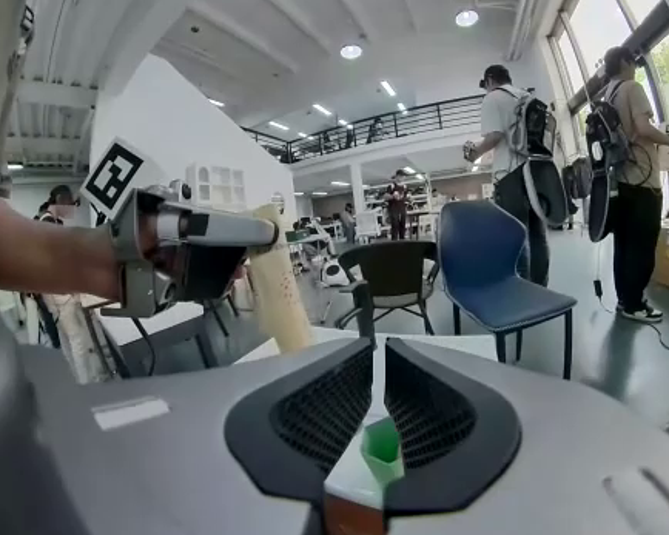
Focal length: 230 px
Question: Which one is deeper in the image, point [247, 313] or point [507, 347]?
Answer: Between point [507, 347] and point [247, 313], the more distant from the lens is point [247, 313].

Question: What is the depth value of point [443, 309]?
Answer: Point [443, 309] appears at a camera distance of 1.73 m.

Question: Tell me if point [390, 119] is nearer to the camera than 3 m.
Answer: no

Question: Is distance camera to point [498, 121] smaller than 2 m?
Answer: yes

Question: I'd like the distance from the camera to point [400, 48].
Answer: From the viewpoint of this photo, point [400, 48] is 4.11 m away.

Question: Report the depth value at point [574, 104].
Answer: Relative to the camera, point [574, 104] sits at a depth of 2.09 m.

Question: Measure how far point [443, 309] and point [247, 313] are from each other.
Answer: The distance separating point [443, 309] and point [247, 313] is roughly 1.84 m.

